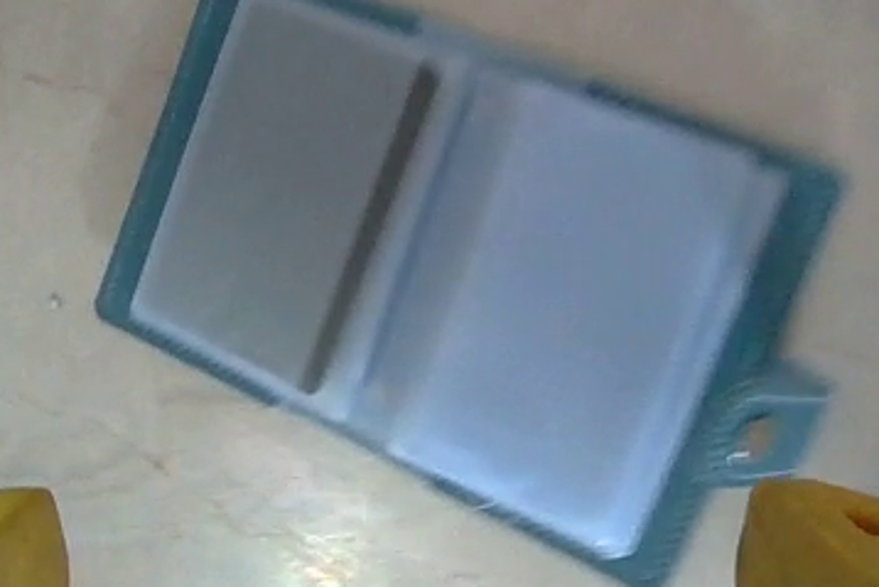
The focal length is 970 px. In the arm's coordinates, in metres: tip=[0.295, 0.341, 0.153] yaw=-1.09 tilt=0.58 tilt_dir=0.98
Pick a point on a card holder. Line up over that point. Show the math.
Card holder: pixel (470, 273)
Spot straight below the gripper: (569, 352)
Gap right in the image ≈ -0.023 m
Gap up in the image ≈ 0.017 m
Image right, in the arm's axes = (cos(yaw), sin(yaw)) = (cos(-1.09), sin(-1.09)) = (0.462, -0.887)
Image up, in the arm's axes = (-sin(yaw), cos(yaw)) = (0.887, 0.462)
Move = gap right × image right + gap up × image up = -0.023 × (0.462, -0.887) + 0.017 × (0.887, 0.462) = (0.004, 0.028) m
Goal = tip + move = (0.295, 0.341) + (0.004, 0.028) = (0.299, 0.369) m
Length of the move = √(0.004² + 0.028²) = 0.028 m
Lined up before the move (within 0.02 m)? 0.028 ≥ 0.02, so no
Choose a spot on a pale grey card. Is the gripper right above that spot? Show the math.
Pale grey card: pixel (286, 185)
Spot straight below the gripper: (569, 352)
Gap right in the image ≈ -0.069 m
Gap up in the image ≈ 0.038 m
Image right, in the arm's axes = (cos(yaw), sin(yaw)) = (cos(-1.09), sin(-1.09)) = (0.462, -0.887)
Image up, in the arm's axes = (-sin(yaw), cos(yaw)) = (0.887, 0.462)
Move = gap right × image right + gap up × image up = -0.069 × (0.462, -0.887) + 0.038 × (0.887, 0.462) = (0.002, 0.079) m
Goal = tip + move = (0.295, 0.341) + (0.002, 0.079) = (0.297, 0.420) m
Length of the move = √(0.002² + 0.079²) = 0.079 m
Lined up (within 0.02 m)? 0.079 ≥ 0.02, so no
